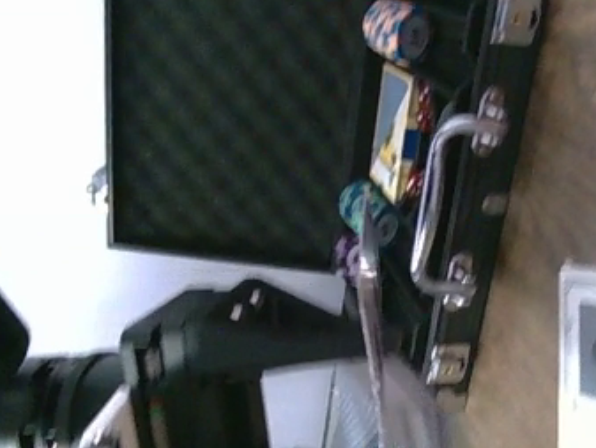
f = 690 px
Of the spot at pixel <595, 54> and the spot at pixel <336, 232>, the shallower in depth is the spot at pixel <595, 54>.
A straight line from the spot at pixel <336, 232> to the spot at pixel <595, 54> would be 13 in long.
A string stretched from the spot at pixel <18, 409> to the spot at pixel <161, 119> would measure 14 in.
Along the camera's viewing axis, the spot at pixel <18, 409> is 11 in out.
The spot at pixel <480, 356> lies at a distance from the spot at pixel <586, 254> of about 5 in.
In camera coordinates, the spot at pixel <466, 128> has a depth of 14 in.
